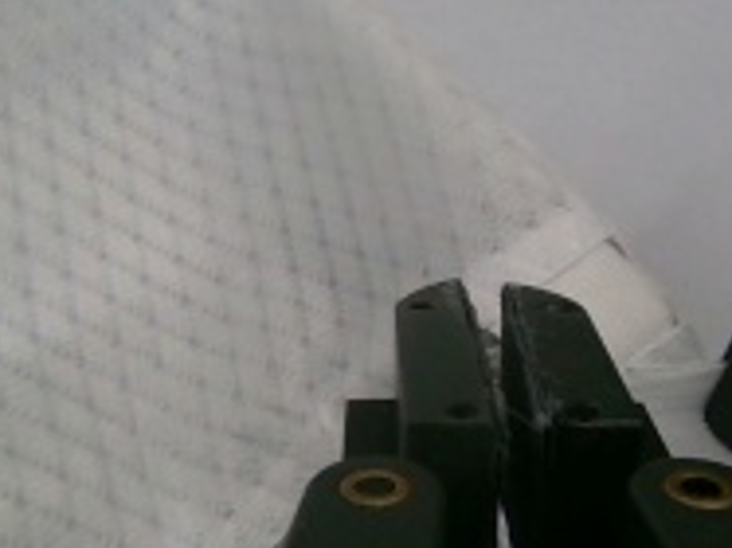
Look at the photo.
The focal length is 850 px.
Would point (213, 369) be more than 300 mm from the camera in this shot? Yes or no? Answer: no
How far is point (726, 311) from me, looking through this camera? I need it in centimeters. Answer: 20.9 cm
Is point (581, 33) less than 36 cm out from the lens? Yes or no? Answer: yes
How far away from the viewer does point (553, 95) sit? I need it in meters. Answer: 0.217 m
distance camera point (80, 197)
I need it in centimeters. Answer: 14.2 cm
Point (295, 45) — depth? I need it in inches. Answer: 7.1 in
